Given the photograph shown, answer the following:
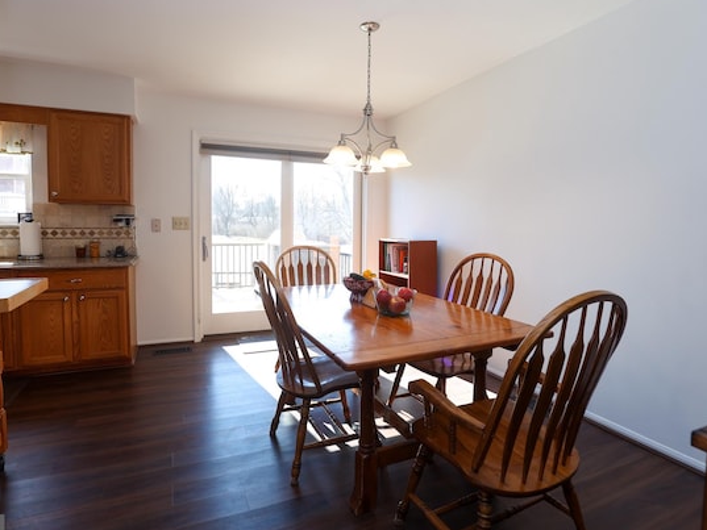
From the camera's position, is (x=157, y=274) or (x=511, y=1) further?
(x=157, y=274)

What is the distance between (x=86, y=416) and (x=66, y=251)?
1724mm

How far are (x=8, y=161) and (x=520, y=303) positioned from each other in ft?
13.9

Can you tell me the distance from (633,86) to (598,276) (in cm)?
105

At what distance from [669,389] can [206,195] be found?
148 inches

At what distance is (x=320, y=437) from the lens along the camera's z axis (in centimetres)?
215

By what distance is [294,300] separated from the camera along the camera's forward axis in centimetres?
231

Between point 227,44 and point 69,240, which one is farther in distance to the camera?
point 69,240

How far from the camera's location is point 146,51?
9.10 ft

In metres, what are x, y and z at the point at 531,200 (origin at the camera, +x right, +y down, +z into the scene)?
(1.22, -0.44, 2.85)

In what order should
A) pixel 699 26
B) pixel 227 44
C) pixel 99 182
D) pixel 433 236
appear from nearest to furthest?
pixel 699 26 → pixel 227 44 → pixel 99 182 → pixel 433 236

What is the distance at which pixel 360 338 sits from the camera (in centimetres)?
158

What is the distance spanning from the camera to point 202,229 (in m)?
3.89

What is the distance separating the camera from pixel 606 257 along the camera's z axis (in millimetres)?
2401

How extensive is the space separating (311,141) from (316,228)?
0.92m

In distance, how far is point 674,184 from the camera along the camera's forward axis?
81.9 inches

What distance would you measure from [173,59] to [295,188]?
5.60 feet

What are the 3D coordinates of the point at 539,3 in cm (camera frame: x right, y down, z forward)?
(100, -142, 225)

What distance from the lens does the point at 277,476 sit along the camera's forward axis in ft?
6.00

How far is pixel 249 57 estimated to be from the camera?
2883 millimetres

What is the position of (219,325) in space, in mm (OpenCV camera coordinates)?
(-1379, 622, 4100)

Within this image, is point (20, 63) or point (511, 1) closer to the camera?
point (511, 1)

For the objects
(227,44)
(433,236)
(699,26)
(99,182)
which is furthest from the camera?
(433,236)
